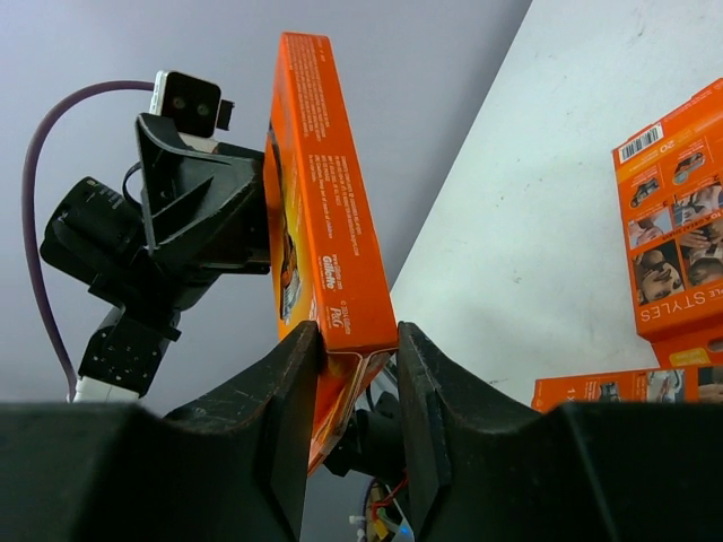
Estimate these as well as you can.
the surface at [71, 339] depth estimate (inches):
25.9
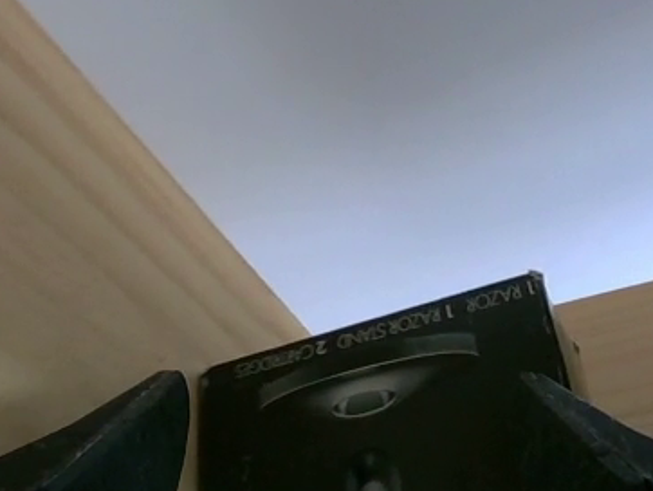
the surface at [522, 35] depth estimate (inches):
9.7
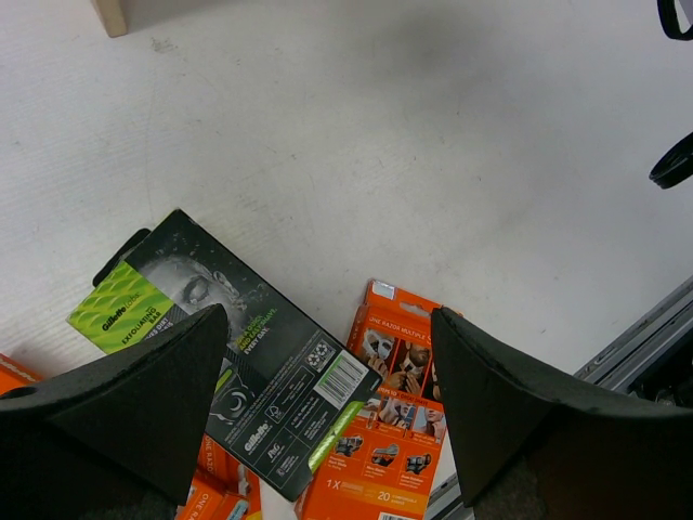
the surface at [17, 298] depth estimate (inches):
11.6
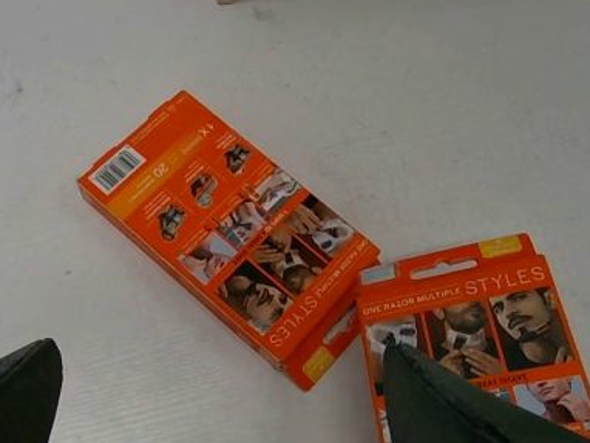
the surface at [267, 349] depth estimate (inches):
13.9
